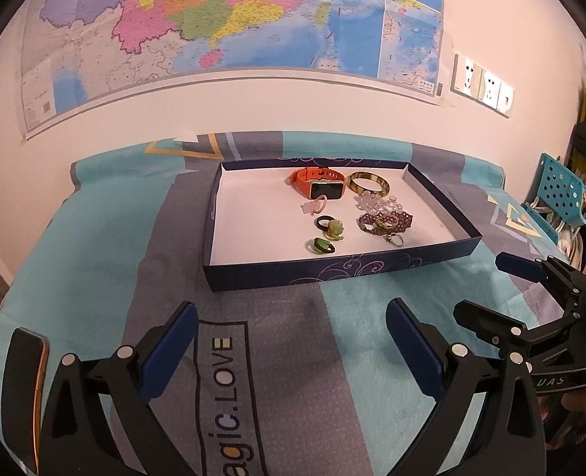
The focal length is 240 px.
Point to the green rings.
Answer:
(322,246)

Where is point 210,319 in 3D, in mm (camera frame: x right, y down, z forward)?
(-63, 63, 164)

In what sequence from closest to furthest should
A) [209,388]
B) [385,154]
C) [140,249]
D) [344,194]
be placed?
1. [209,388]
2. [140,249]
3. [344,194]
4. [385,154]

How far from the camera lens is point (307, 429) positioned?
10.9 cm

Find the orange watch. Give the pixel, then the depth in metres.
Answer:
[320, 182], 0.274 metres

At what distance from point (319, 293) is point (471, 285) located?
0.17 metres

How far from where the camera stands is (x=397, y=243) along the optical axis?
24.0cm

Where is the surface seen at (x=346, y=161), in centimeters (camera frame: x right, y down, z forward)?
(7.9, -11.3, 32.7)

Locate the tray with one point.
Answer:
(365,266)

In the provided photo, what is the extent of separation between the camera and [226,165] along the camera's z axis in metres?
0.30

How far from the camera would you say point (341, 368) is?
14.3 centimetres

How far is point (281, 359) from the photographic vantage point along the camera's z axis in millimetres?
147

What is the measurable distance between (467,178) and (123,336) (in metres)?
0.68

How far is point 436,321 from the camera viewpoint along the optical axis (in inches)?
6.65

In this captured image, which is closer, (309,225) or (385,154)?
(309,225)

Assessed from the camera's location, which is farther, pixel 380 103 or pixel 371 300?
pixel 380 103

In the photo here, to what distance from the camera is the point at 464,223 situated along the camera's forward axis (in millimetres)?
240

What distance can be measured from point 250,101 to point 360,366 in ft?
1.25

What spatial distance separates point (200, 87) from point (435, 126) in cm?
45.2

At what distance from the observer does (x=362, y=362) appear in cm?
14.6
